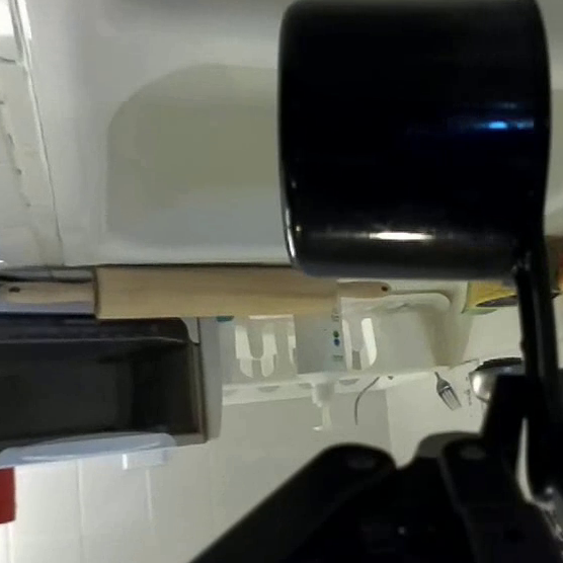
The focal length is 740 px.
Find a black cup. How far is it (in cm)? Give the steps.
Position in the image: (412, 73)
Opposite edges: (279, 143), (549, 133)
Apparent size = √((549 − 279)² + (143 − 133)²) = 270 px
Physical size ≈ 5.2 cm
Distance = focal length × physical size / apparent size = 740 × 5.2 / 270 = 14.3 cm
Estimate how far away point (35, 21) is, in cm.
32.1
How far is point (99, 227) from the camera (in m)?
0.643
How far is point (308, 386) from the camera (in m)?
0.960
